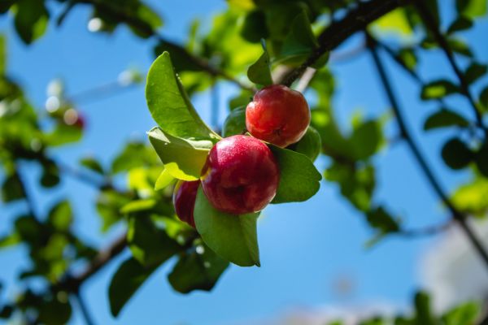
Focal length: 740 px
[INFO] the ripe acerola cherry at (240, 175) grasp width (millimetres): 22
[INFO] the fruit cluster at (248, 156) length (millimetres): 49
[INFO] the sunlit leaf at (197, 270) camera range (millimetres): 265
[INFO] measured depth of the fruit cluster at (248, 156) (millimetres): 206
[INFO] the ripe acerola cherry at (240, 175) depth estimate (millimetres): 210
